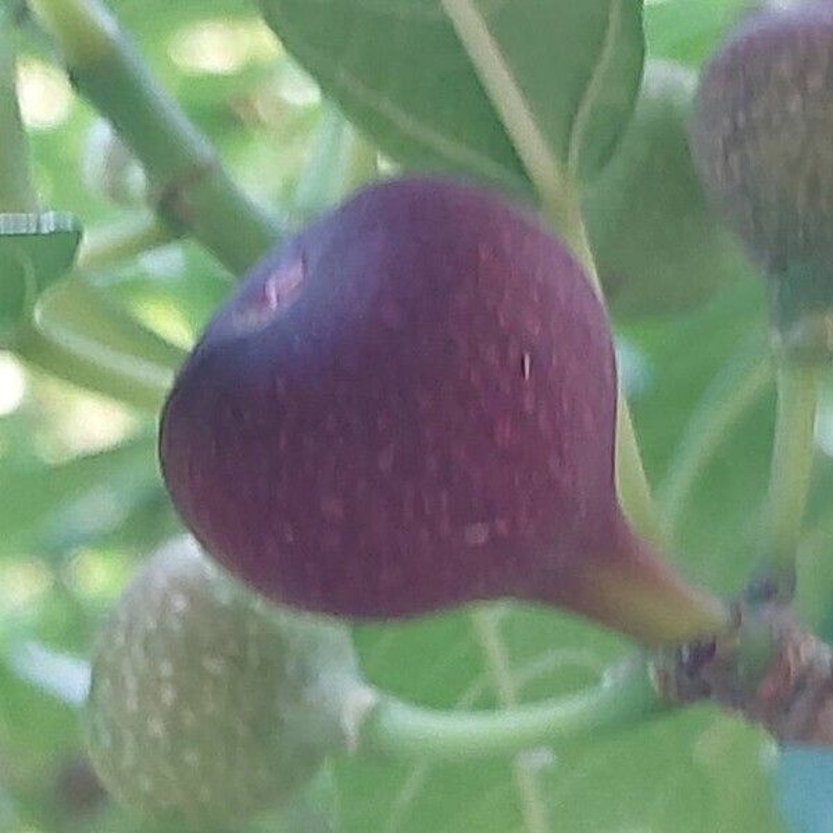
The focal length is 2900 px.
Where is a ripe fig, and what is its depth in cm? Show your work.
Position in the image: (414, 424)
Endpoints: (214, 320), (714, 611)
Apparent size = √((714 - 214)² + (611 - 320)²) = 579 px
Real size ≈ 4.9 cm
Distance from the camera = focal length · real size / apparent size = 2900 · 4.9 / 579 = 24.5 cm
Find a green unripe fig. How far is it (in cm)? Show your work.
Position in the image: (214, 694)
Endpoints: (97, 655), (350, 739)
Apparent size = √((350 - 97)² + (739 - 655)²) = 267 px
Real size ≈ 2.8 cm
Distance from the camera = focal length · real size / apparent size = 2900 · 2.8 / 267 = 30.4 cm
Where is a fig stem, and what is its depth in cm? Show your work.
Position in the image: (511, 724)
Endpoints: (358, 743), (661, 701)
Apparent size = √((661 - 358)² + (743 - 701)²) = 306 px
Real size ≈ 3.0 cm
Distance from the camera = focal length · real size / apparent size = 2900 · 3.0 / 306 = 28.4 cm
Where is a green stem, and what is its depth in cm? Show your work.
Position in the image: (625, 429)
Endpoints: (561, 188), (650, 540)
Apparent size = √((650 - 561)² + (540 - 188)²) = 363 px
Real size ≈ 3.5 cm
Distance from the camera = focal length · real size / apparent size = 2900 · 3.5 / 363 = 28.0 cm
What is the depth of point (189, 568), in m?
0.313
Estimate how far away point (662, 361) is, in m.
0.371
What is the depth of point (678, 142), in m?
0.316
